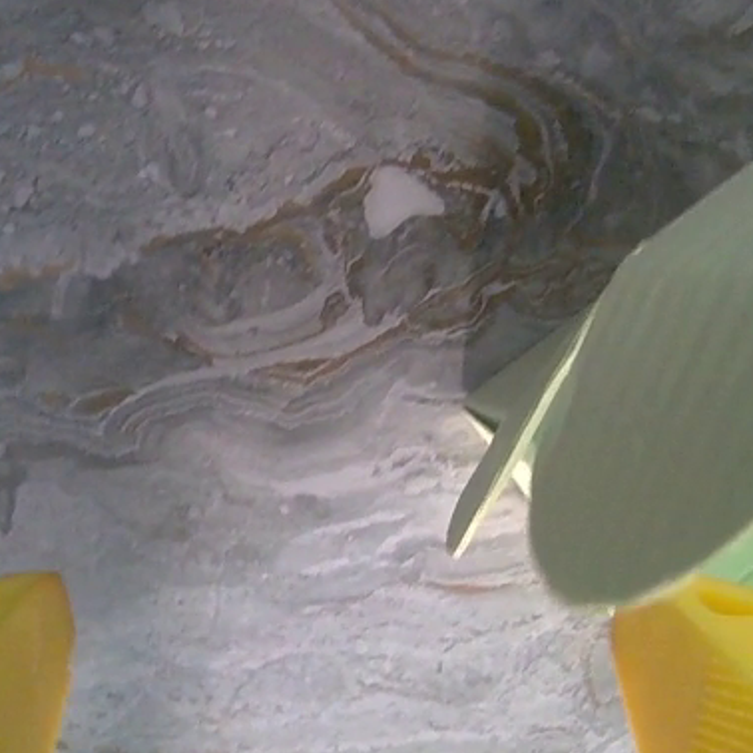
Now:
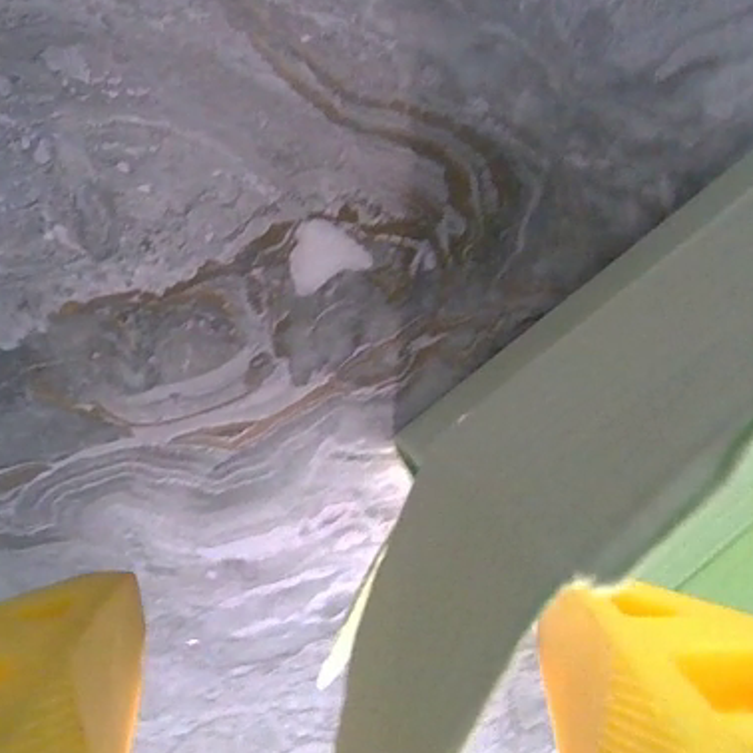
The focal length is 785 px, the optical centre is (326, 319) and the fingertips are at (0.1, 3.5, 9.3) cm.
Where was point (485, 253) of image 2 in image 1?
[556, 203]
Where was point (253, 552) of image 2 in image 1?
[326, 489]
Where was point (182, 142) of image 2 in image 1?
[265, 90]
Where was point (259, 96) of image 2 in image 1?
[337, 49]
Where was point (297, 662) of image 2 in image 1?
[367, 606]
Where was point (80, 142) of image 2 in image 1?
[173, 89]
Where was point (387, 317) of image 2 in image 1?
[458, 262]
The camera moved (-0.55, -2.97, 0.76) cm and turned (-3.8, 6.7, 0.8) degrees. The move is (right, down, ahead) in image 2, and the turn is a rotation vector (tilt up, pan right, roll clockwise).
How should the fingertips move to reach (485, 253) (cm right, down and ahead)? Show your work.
Same point in image 1: (556, 203)
Lens distortion: small
Corrected for the turn = (556, 203) rotated by (3.8, -6.7, -0.8) degrees = (459, 150)
Disparity in y = 150 - 253 = -103 px
Pixels from centre = 150 - 319 = -169 px
Depth = (focal length * move down - pixels from centre * move ahead) / disparity = (785 * (-2.97) - (-169) * 0.76) / (-103) = (-2331.45 - (-128.44)) / (-103) = -2203.01 / (-103) = 21.4 cm
Right of the camera = (x - centre x) * depth / focal length = (485 - 326) * 21.4 / 785 = 4.3 cm
Down from the camera = (y - centre y) * depth / focal length = (253 - 319) * 21.4 / 785 = -1.8 cm
Offset = (right, down, depth) - fingertips = (4.3, -1.8, 21.4) - (0.1, 3.5, 9.3) = (4.2, -5.3, 12.1) cm
Between the fingers? no
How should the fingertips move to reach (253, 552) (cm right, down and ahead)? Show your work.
Same point in image 1: (326, 489)
Lens distortion: small
Corrected for the turn = (326, 489) rotated by (3.8, -6.7, -0.8) degrees = (236, 437)
Disparity in y = 437 - 552 = -115 px
Pixels from centre = 437 - 319 = 118 px
Depth = (focal length * move down - pixels from centre * move ahead) / disparity = (785 * (-2.97) - 118 * 0.76) / (-115) = (-2331.45 - 89.68) / (-115) = -2421.13 / (-115) = 21.1 cm
Right of the camera = (x - centre x) * depth / focal length = (253 - 326) * 21.1 / 785 = -2.0 cm
Down from the camera = (y - centre y) * depth / focal length = (552 - 319) * 21.1 / 785 = 6.3 cm
Offset = (right, down, depth) - fingertips = (-2.0, 6.3, 21.1) - (0.1, 3.5, 9.3) = (-2.1, 2.8, 11.8) cm
Between the fingers? no
